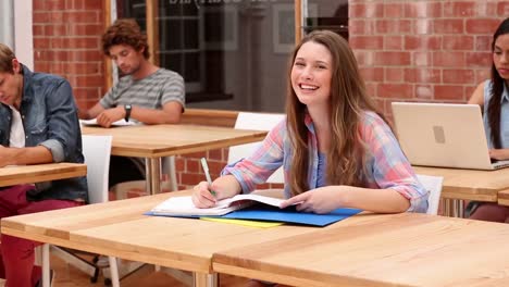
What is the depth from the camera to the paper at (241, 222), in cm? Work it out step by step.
Edge pixels: (200, 219), (281, 225)
True span across the line of sight: about 21.3 cm
Span in the image = sqrt((281 - 200)^2 + (225 - 219)^2) = 81 px
Focal length: about 1440 px
Distance = focal length * true span / span in the image = 1440 * 21.3 / 81 = 378.7 cm
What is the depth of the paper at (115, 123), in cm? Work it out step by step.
Edge pixels: (79, 122), (135, 122)
True span across the line of sight: about 29.3 cm
Span in the image = 135 - 79 = 56 px
Distance = focal length * true span / span in the image = 1440 * 29.3 / 56 = 753.4 cm
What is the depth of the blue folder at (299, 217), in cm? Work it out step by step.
Edge pixels: (220, 217), (360, 210)
True span across the line of sight: about 37.6 cm
Span in the image = sqrt((360 - 220)^2 + (217 - 210)^2) = 140 px
Distance = focal length * true span / span in the image = 1440 * 37.6 / 140 = 386.7 cm
